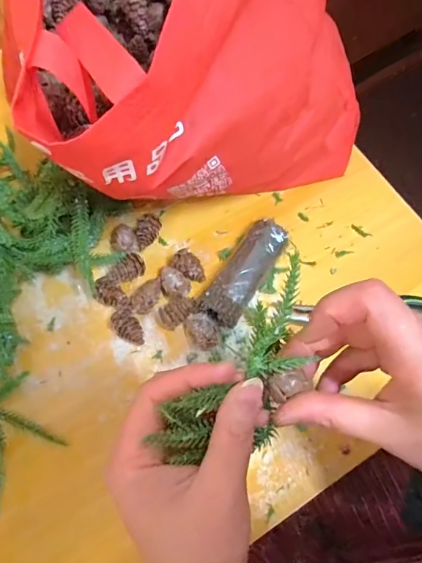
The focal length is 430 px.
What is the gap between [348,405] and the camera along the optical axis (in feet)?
0.65

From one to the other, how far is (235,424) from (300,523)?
286 millimetres

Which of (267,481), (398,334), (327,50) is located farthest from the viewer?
(327,50)

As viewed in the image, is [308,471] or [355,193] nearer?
[308,471]

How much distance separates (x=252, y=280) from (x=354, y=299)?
8.61 inches

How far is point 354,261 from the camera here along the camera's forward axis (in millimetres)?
420

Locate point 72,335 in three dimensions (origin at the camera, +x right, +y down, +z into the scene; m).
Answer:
(-0.125, 0.050, 0.403)

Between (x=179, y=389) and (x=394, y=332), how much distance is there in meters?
0.10

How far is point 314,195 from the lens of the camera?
451mm

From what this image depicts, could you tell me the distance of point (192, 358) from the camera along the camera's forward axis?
385 mm

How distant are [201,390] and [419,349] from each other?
0.310 feet

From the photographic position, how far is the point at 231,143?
1.163 feet

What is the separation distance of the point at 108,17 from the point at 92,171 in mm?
235

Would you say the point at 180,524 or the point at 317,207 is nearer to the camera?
the point at 180,524

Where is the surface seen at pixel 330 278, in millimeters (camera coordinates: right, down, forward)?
(116, -3, 415)

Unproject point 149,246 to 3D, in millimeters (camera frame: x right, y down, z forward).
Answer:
(-60, -33, 429)

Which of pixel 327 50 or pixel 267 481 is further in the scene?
pixel 327 50

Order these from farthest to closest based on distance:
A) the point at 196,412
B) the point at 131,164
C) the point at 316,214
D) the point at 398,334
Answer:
the point at 316,214, the point at 131,164, the point at 196,412, the point at 398,334

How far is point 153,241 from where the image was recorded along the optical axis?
0.43m

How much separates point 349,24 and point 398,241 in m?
0.43

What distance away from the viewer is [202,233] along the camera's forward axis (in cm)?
43.9

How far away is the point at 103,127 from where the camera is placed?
0.800 ft

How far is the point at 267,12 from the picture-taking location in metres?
0.33
